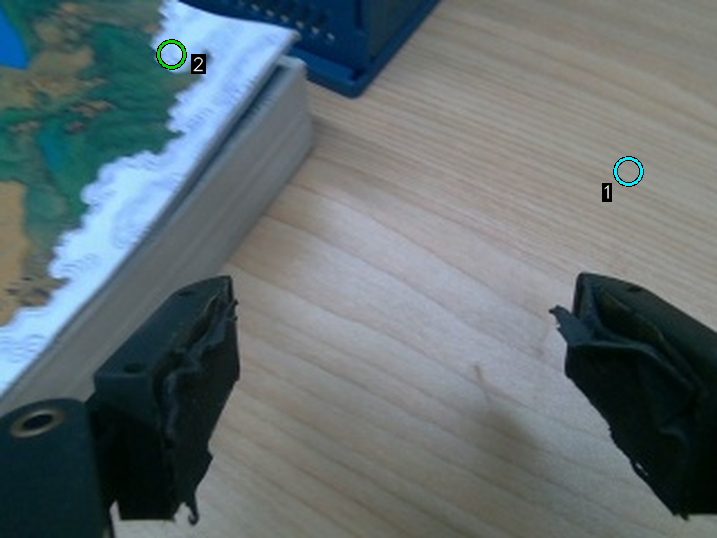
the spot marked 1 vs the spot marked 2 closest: The spot marked 2
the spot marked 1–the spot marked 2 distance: 5.5 in
